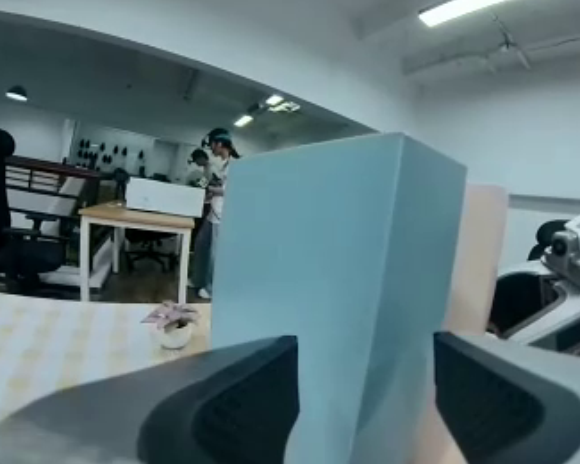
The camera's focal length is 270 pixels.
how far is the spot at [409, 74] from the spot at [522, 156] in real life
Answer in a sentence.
They're about 1.90 m apart.
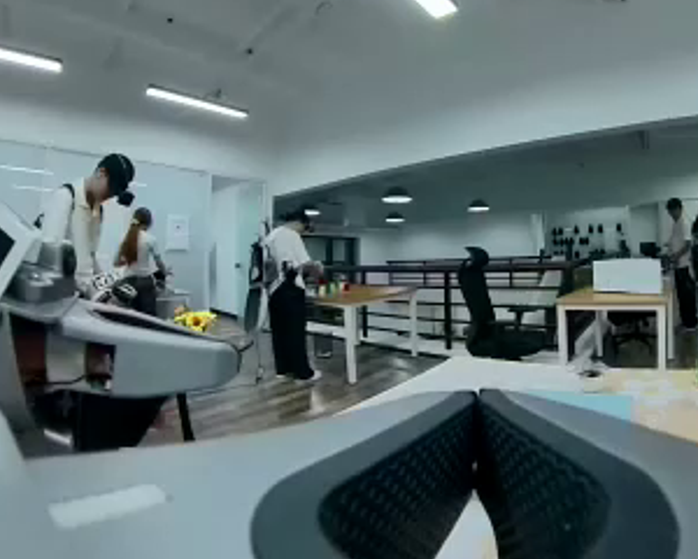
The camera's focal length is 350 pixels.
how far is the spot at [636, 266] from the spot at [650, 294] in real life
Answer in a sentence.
They're about 0.23 m apart.
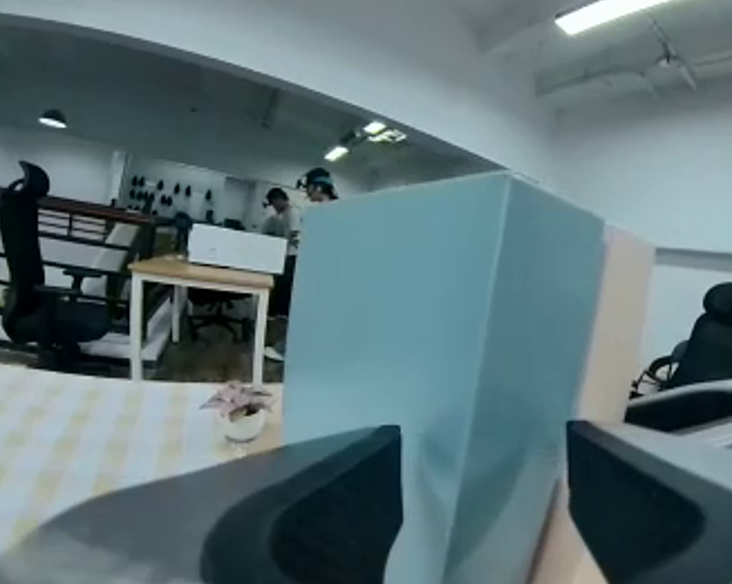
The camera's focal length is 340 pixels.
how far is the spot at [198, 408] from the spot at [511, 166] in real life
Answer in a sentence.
They're about 3.34 m apart.
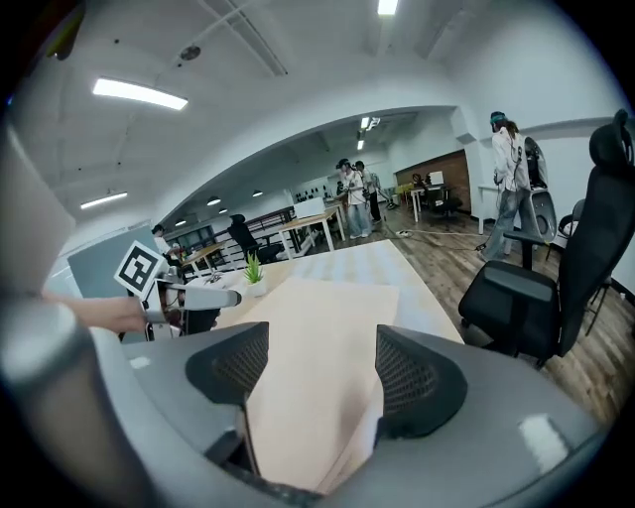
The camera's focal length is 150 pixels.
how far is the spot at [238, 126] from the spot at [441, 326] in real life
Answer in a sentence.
They're about 3.47 m apart.
